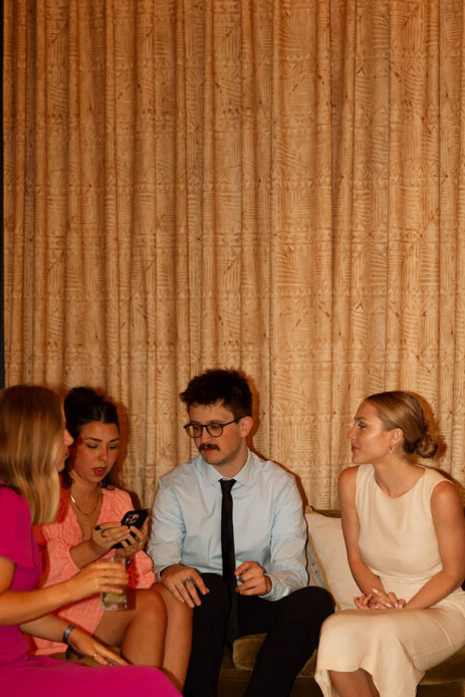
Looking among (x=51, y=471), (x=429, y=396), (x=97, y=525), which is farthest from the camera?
(x=429, y=396)

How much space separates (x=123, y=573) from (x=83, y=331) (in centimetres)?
206

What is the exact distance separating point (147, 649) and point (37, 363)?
1.72 m

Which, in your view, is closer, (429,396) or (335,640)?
(335,640)

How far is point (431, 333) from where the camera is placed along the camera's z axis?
167 inches

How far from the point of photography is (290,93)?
4.38m

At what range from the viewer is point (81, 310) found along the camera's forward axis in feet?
15.2

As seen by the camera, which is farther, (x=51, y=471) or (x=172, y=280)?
(x=172, y=280)

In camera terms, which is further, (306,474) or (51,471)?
(306,474)

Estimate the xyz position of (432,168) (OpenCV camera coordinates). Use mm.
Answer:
(770, -694, 4253)

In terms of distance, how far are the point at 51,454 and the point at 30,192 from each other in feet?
7.36

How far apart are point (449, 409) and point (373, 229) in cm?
76

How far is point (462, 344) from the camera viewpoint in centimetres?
420

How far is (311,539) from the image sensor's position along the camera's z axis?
155 inches

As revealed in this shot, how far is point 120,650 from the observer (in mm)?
3409

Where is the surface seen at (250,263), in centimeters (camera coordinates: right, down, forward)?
(7, -34, 442)

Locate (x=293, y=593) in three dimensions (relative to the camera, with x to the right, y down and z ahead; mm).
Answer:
(198, 791, 3550)

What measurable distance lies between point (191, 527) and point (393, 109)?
5.84 ft

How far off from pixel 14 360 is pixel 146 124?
1.13 m

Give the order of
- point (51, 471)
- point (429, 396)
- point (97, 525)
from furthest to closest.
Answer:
point (429, 396)
point (97, 525)
point (51, 471)

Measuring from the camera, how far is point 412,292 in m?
4.25

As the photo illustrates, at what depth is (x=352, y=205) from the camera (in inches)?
170

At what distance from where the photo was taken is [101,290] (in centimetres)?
461
